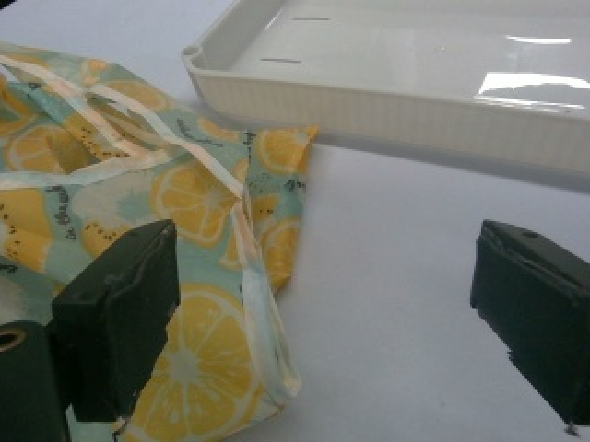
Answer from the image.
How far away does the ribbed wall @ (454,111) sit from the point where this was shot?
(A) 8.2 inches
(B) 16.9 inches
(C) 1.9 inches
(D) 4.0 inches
A
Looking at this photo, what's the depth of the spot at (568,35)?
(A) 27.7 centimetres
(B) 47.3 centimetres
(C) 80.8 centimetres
A
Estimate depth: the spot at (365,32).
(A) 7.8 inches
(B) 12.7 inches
B
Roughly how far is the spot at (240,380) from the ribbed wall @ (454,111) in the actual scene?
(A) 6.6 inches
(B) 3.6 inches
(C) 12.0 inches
A
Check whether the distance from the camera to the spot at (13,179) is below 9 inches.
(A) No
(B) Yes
B
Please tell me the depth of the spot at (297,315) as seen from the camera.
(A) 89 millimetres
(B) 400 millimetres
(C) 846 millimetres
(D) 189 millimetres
D
